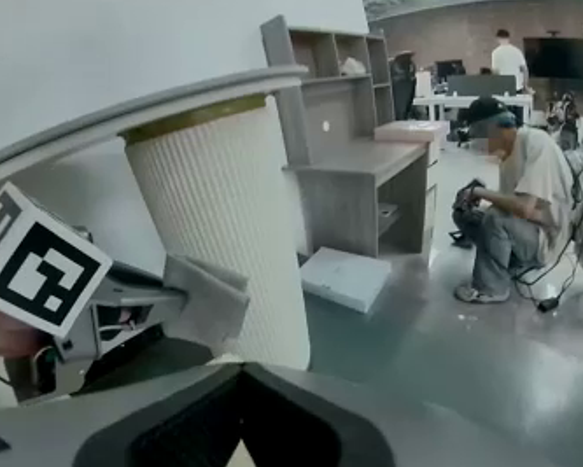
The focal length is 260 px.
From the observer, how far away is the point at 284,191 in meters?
0.509

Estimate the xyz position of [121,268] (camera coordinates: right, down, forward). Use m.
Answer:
(-0.163, 0.035, 0.221)

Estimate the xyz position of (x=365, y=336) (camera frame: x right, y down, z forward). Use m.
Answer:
(0.239, 0.325, 0.817)

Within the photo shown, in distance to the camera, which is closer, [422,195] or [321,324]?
[321,324]

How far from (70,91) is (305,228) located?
106.2cm

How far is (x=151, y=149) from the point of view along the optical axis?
35.2 centimetres

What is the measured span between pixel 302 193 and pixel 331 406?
1.119 metres

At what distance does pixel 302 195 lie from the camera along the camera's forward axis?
117.2cm

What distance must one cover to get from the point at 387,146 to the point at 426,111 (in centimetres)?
239.8

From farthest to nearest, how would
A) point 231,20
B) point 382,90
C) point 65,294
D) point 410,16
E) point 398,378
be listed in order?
point 410,16, point 382,90, point 231,20, point 398,378, point 65,294

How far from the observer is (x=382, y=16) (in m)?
3.878

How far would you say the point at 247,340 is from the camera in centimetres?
55.1

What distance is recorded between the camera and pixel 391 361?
0.728 metres

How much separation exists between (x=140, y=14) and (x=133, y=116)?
2.285ft

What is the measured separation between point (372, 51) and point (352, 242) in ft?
3.606

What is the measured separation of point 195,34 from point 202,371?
101.2 centimetres

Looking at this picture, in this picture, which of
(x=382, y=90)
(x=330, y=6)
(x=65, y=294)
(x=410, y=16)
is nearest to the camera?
(x=65, y=294)

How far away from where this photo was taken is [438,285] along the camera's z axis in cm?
130.5

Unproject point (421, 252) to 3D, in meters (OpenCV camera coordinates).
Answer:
(0.788, 0.116, 1.574)

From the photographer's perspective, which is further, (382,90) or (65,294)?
(382,90)

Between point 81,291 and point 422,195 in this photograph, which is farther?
point 422,195

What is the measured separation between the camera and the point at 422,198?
1424 mm

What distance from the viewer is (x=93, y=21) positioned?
495 mm
